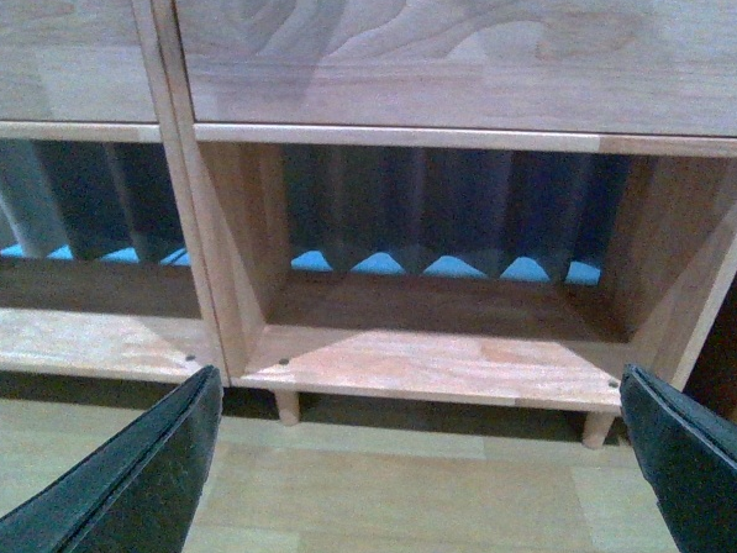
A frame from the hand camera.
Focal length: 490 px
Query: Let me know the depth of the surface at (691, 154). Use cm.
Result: The camera is 43.0 cm from the surface at (691, 154).
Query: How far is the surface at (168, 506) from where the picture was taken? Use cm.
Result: Its depth is about 8.1 cm.
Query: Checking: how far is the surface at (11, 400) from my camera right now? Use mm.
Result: That's 818 mm.
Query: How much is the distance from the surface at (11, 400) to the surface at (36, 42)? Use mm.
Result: That's roughly 629 mm.
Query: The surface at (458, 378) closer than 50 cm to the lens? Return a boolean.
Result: false
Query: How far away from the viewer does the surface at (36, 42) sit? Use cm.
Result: Estimated at 44.8 cm.
